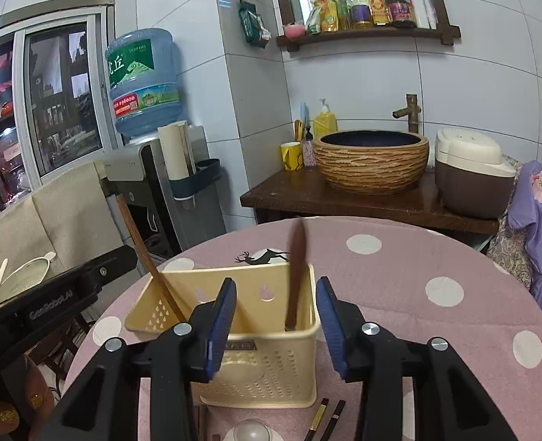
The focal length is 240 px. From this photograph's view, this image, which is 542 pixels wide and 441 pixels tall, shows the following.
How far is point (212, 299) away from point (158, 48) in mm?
815

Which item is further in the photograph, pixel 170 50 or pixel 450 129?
pixel 170 50

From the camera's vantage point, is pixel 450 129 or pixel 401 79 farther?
pixel 401 79

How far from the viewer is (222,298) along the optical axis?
10.1 centimetres

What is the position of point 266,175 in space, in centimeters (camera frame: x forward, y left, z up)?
(92.5, 1.6, 17.7)

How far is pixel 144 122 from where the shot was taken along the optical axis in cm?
67.0

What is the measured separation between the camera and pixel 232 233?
1.873 ft

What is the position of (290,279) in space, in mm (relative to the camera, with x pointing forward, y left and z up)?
(180, -15, -45)

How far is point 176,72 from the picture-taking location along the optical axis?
74.5 centimetres

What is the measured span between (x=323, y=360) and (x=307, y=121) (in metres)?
0.969

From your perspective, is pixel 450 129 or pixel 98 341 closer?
pixel 98 341

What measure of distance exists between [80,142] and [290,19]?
103.6 cm

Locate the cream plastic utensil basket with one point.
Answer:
(236, 322)

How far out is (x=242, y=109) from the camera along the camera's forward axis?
0.756m

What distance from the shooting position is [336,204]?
24.60 inches

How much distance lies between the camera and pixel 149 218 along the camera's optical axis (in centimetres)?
79.1

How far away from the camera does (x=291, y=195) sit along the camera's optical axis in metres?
0.724

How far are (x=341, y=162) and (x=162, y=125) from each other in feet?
1.967
